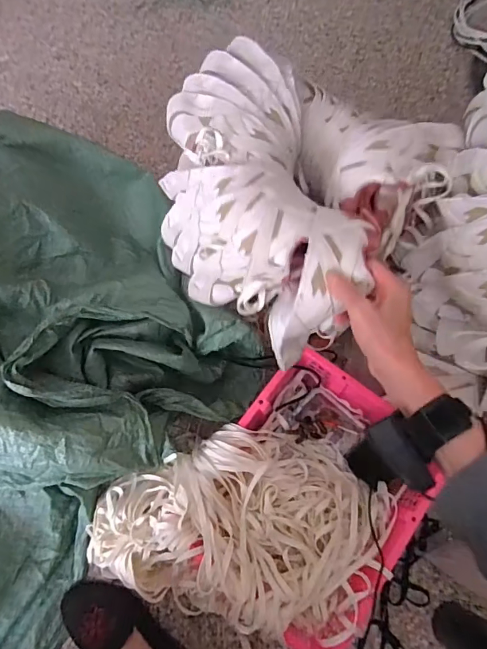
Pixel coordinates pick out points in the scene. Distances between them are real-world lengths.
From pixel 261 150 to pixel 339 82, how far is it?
50.9cm

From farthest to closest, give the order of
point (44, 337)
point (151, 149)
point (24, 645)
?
point (151, 149)
point (24, 645)
point (44, 337)

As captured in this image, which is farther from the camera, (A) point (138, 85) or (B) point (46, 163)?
(A) point (138, 85)

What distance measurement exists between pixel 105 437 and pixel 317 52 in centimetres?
92.3

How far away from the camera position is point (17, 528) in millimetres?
643

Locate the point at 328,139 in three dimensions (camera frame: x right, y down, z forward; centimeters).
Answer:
(12.4, -27.0, 62.3)

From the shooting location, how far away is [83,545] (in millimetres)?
646

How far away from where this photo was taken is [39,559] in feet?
2.08

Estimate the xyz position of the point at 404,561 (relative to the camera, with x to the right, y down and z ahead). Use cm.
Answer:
(24.2, 35.7, 64.1)

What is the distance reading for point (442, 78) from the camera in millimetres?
930

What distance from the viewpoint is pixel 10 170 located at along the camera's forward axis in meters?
0.57

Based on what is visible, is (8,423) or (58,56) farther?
(58,56)

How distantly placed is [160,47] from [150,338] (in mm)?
766

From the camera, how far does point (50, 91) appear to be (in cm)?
93.9

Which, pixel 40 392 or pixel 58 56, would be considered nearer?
pixel 40 392

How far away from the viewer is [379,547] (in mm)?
581

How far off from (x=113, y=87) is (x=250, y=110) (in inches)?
20.88

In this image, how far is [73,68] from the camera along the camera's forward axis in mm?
967

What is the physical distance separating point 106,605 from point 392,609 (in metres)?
0.41

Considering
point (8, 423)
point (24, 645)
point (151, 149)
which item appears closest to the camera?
point (8, 423)

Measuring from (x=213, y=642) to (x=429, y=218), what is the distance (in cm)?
67.4

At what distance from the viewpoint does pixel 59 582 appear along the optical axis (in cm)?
63.6

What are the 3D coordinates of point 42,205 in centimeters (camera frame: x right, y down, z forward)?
(-29.0, -17.2, 61.5)
